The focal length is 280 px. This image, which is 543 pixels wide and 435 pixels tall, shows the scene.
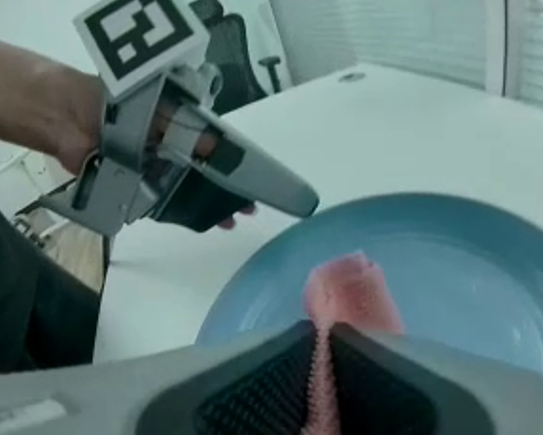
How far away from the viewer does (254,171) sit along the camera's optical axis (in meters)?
0.187

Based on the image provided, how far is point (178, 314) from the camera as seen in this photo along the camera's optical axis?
0.250 meters

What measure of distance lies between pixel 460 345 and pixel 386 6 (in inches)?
25.89

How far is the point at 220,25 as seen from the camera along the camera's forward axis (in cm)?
132.1

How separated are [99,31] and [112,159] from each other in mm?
78

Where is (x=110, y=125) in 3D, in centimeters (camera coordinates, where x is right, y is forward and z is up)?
(-9.4, 15.3, 5.0)

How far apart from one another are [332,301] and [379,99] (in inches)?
17.02

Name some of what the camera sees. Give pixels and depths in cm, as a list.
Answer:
- pink cloth (343,294): 12.0 cm

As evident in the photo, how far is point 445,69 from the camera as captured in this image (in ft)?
1.448

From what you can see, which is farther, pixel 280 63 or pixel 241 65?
pixel 241 65

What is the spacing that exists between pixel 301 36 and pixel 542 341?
1.162 meters

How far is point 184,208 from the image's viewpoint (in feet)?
0.721

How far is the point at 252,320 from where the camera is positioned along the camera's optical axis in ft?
0.670

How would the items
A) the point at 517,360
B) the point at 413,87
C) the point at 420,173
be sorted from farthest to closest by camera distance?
the point at 413,87 > the point at 420,173 > the point at 517,360

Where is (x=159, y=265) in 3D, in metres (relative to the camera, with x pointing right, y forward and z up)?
(-0.120, 0.308, -0.053)

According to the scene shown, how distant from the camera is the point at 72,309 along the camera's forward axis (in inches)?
10.95

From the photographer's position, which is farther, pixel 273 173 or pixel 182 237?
pixel 182 237

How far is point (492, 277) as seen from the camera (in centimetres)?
15.8
